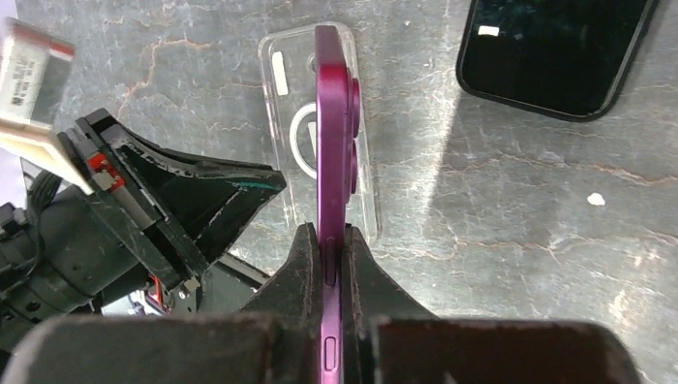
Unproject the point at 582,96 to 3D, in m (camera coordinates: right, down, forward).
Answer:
(0.110, -0.043, 0.187)

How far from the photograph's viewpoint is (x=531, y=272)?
0.773 ft

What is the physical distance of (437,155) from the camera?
0.812 feet

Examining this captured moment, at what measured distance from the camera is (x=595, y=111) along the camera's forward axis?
18.6 centimetres

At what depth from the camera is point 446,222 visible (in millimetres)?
257

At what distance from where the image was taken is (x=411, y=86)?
244mm

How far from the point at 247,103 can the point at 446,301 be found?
205mm

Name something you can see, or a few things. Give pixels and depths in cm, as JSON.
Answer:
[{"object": "black phone", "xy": [565, 30], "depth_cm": 18.4}, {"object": "purple phone", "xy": [333, 146], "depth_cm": 10.2}]

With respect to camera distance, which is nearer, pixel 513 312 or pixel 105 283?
pixel 105 283

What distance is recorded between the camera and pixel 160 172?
0.749ft

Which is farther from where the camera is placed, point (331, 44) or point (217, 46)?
point (217, 46)

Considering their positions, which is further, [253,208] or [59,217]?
[253,208]

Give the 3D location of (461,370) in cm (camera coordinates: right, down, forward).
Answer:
(0.9, 1.4, 3.2)

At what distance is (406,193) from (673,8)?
6.14 inches

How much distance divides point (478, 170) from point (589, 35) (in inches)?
3.33

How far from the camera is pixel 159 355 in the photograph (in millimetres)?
32

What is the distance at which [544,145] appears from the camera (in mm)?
212

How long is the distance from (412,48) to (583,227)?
0.133 metres
